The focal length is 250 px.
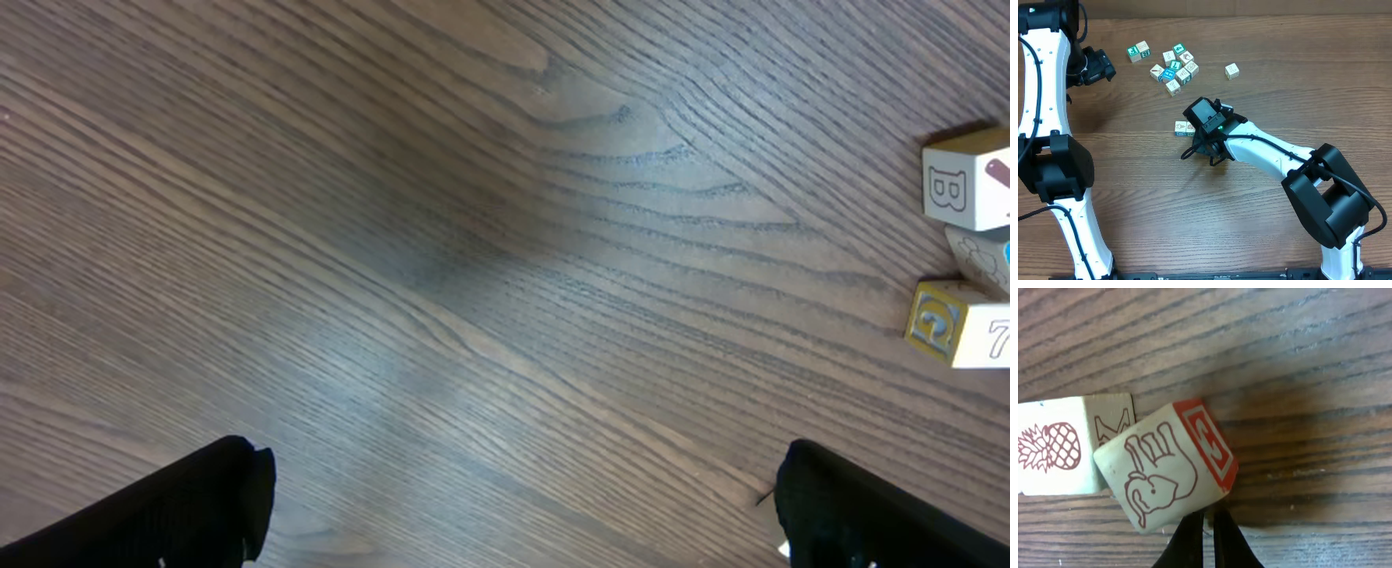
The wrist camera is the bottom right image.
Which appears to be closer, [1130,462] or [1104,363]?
[1130,462]

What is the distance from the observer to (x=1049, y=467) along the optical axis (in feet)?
0.265

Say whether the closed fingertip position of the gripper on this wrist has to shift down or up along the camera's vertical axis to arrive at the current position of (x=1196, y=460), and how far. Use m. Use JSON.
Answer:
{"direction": "up", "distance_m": 0.026}

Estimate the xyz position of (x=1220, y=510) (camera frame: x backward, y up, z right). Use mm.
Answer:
(-97, -32, 6)

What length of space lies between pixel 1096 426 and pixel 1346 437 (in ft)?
0.273

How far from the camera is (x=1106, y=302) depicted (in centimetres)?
9.9

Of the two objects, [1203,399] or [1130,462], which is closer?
[1130,462]

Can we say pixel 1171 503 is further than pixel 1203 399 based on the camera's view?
No

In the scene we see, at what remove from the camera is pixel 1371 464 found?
0.085 meters

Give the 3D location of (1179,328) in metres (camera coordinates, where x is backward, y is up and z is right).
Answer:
(-0.094, 0.037, -0.009)

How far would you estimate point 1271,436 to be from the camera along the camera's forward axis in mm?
92

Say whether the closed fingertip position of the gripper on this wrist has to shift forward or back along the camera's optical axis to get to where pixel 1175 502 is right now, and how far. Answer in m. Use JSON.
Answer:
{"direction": "back", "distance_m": 0.024}

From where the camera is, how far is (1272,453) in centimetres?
9.3

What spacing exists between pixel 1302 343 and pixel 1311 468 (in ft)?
0.144

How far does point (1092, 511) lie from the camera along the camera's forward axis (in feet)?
0.386

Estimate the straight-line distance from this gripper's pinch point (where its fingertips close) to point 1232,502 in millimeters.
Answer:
10

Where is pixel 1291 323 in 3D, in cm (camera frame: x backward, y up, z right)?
(-8.4, 3.5, 2.9)

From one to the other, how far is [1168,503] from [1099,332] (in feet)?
0.243

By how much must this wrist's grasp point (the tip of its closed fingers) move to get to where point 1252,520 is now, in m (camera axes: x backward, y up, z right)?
(-0.004, -0.002, 0.015)

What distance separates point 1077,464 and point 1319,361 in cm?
8.4

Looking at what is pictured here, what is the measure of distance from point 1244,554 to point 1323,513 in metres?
0.046

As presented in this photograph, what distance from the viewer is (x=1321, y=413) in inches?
3.39

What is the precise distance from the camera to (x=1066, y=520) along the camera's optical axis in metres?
0.122

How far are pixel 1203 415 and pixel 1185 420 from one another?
0.016 metres

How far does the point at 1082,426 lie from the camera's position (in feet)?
0.249
